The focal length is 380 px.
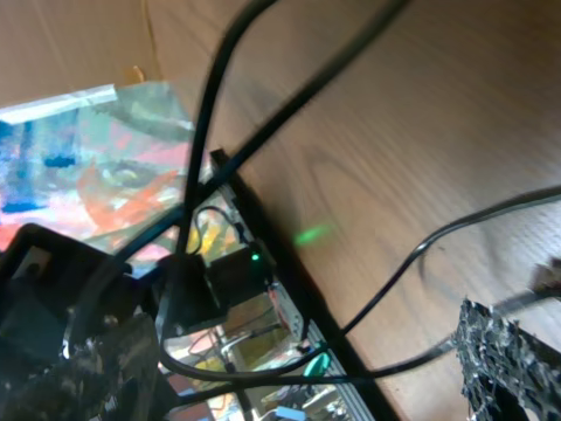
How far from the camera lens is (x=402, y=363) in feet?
0.99

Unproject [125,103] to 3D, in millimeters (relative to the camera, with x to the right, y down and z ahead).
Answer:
(-377, -261, 939)

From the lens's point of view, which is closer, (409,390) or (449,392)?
(449,392)

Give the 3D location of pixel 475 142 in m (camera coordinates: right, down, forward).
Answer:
(0.090, -0.032, 0.171)

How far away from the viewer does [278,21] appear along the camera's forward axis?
0.31 meters

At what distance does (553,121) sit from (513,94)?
0.02 meters

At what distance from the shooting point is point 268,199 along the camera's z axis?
0.49m

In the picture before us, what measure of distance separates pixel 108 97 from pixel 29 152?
0.22 meters

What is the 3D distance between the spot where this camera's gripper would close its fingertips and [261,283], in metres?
0.39

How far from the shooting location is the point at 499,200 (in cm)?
16.9

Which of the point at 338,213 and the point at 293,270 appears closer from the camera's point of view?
the point at 338,213

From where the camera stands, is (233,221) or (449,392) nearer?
(449,392)

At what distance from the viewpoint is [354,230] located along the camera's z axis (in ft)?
1.00

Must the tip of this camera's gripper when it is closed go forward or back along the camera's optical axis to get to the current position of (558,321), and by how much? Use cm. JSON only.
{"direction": "forward", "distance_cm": 6.6}

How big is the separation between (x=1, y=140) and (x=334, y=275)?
86.6 centimetres

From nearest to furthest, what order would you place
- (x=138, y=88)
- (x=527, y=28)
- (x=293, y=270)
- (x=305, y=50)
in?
1. (x=527, y=28)
2. (x=305, y=50)
3. (x=293, y=270)
4. (x=138, y=88)

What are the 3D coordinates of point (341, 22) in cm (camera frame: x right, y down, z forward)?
(3.8, -11.6, 23.2)

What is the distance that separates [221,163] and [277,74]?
0.928ft

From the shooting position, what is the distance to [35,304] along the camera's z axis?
170mm

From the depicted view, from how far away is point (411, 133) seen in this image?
0.682 feet

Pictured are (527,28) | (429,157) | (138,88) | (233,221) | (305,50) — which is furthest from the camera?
(138,88)

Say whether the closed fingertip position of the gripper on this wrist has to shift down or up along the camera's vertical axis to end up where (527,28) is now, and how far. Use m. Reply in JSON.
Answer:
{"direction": "up", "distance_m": 0.101}

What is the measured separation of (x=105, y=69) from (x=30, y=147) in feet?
0.85

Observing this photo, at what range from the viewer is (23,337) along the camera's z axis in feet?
0.55

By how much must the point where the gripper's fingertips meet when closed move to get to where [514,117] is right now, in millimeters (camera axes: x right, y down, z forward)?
(91, -72, 54)

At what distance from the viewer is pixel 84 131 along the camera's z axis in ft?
3.08

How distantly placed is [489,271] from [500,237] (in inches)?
0.89
